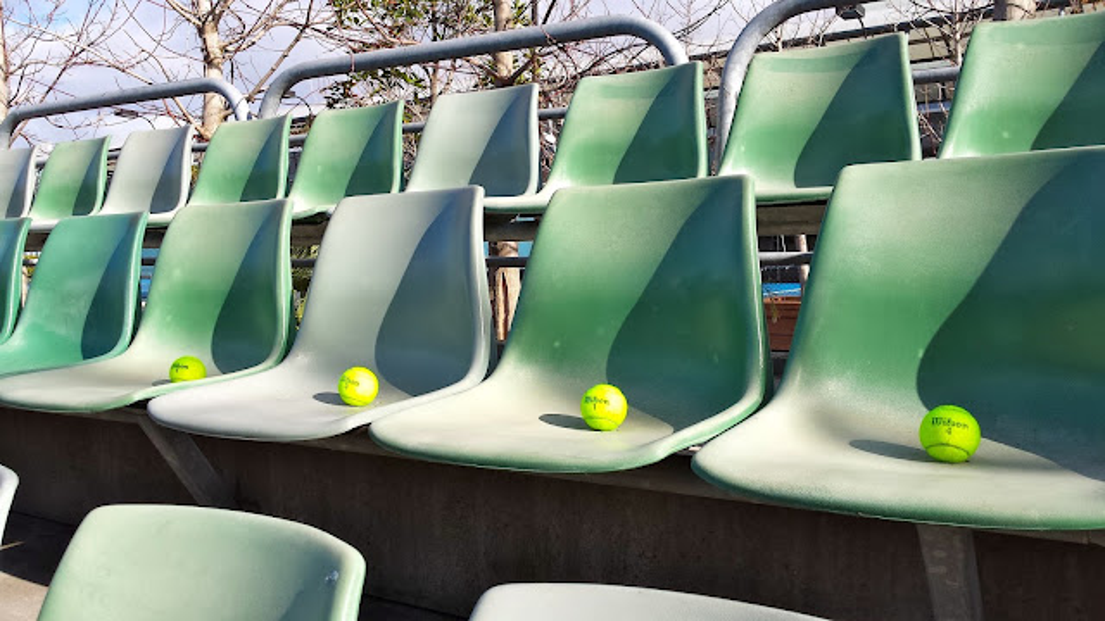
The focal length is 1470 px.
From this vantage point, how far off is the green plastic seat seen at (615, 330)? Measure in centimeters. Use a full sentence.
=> The green plastic seat seen at (615, 330) appears at a camera distance of 215 centimeters.
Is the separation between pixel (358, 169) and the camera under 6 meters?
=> yes
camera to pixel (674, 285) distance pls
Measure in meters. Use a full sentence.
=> From where the picture was taken, pixel (674, 285) is about 2.12 meters away.
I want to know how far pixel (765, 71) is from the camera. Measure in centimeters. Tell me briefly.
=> The camera sees pixel (765, 71) at a depth of 281 centimeters.
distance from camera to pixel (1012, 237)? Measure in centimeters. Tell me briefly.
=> The depth of pixel (1012, 237) is 194 centimeters.
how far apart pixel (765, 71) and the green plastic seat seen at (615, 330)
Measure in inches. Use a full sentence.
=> The vector from pixel (765, 71) to the green plastic seat seen at (615, 330) has a length of 35 inches.
